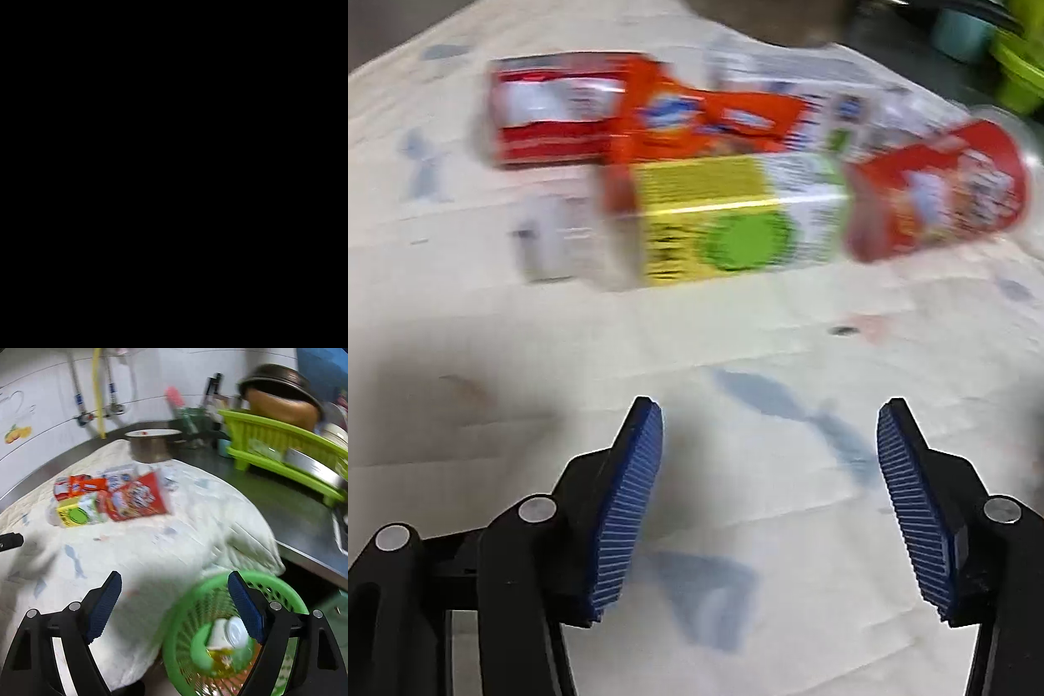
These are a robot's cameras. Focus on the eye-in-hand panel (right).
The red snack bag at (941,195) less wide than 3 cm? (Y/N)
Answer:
N
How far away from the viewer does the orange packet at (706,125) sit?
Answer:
26.6 cm from the camera.
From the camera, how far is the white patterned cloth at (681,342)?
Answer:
I'd estimate 24.1 cm.
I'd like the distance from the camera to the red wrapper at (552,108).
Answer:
It's roughly 25.8 cm from the lens.
